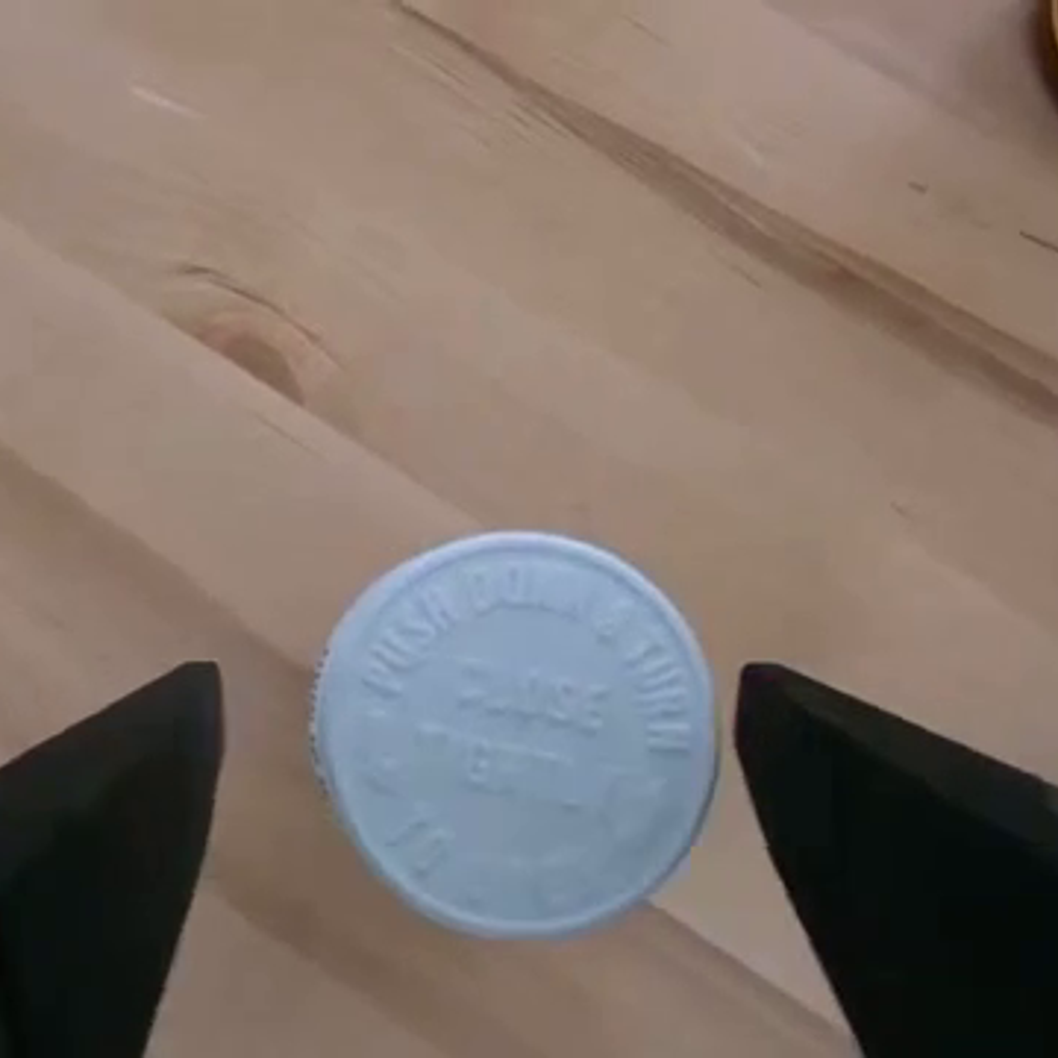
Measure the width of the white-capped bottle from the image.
42 mm.
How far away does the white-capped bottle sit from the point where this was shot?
100 mm.
